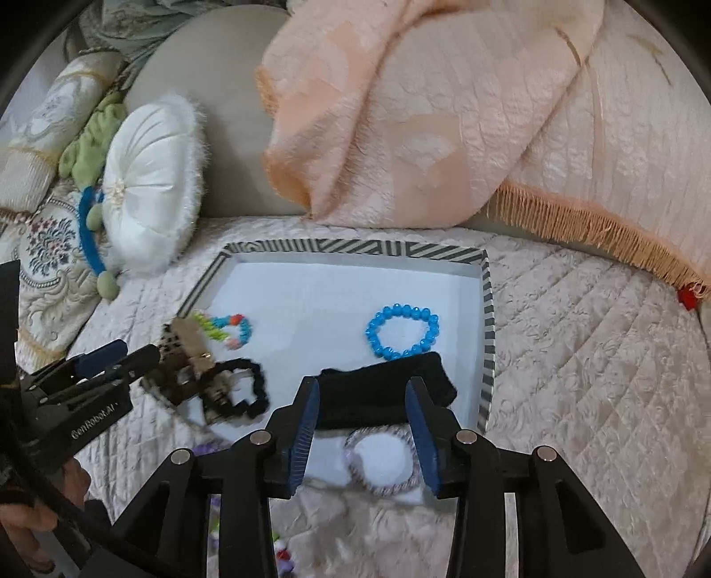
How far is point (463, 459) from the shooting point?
0.068 meters

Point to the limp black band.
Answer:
(387, 396)

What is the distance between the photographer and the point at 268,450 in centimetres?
7.2

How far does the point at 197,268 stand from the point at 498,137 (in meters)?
0.461

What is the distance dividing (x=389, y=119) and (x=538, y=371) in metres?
0.305

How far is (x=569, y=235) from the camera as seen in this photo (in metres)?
0.242

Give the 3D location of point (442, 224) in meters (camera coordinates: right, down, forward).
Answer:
(0.105, -0.112, 0.315)

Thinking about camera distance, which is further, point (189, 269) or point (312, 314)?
point (189, 269)

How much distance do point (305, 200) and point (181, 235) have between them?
0.224 meters

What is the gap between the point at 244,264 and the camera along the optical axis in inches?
14.18

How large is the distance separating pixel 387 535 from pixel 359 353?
15.5 centimetres

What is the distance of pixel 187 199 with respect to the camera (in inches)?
14.28

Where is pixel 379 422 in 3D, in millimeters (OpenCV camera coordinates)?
(16, 75, 183)

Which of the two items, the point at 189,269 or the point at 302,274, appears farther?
the point at 189,269

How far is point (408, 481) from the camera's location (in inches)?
6.51

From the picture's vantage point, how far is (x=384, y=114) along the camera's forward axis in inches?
10.10

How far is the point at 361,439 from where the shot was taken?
7.62 inches

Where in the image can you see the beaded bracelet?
(402, 331)

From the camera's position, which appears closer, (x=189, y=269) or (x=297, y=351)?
(x=297, y=351)
